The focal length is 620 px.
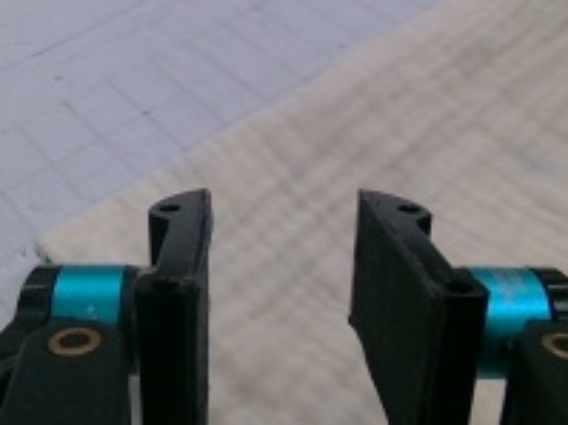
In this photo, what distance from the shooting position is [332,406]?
16.5 centimetres

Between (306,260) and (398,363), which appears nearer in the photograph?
(398,363)

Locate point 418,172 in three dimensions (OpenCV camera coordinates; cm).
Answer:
(4.6, -1.4, 22.1)

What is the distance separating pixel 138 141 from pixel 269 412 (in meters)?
0.106

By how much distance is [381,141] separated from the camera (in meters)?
0.228

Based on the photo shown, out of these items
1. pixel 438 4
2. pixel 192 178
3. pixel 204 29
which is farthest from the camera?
pixel 438 4

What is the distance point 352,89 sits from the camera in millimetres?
245

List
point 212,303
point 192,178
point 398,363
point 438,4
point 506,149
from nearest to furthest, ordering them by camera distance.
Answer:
point 398,363, point 212,303, point 192,178, point 506,149, point 438,4

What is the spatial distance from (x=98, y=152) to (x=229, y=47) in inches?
3.00

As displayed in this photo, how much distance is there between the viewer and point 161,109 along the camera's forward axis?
226 millimetres

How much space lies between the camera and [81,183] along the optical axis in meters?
0.200

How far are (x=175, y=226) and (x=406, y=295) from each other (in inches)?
1.34

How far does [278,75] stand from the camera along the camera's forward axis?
24.5cm

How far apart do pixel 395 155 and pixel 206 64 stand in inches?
3.24

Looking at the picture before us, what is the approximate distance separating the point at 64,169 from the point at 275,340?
0.093 metres

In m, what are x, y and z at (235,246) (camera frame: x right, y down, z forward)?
(-0.016, 0.011, 0.192)

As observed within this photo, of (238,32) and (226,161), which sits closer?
(226,161)

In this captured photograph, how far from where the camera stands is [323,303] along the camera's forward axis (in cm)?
18.4

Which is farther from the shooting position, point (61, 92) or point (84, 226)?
point (61, 92)

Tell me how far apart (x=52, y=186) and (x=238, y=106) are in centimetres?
7.4

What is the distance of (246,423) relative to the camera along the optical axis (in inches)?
6.25

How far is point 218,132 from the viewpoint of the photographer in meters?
0.222

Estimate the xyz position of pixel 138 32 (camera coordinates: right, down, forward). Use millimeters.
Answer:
(-61, -75, 253)
